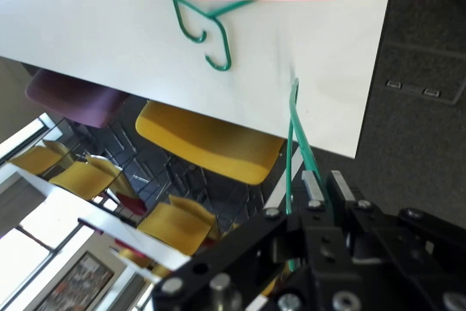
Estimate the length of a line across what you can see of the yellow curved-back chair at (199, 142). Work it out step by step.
Actual span ≈ 45.8 cm
Edge pixels: (135, 123), (274, 164)
Span in the image = √((274 - 135)² + (164 - 123)²) = 145 px
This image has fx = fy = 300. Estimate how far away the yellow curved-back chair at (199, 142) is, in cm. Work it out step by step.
Depth = focal length × actual span / span in the image = 300 × 45.8 / 145 = 94.8 cm
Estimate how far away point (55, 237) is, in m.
4.064
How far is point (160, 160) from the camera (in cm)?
296.7
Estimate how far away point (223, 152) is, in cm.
89.4
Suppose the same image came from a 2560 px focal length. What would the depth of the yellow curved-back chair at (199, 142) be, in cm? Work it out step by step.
Depth = focal length × actual span / span in the image = 2560 × 45.8 / 145 = 808.6 cm
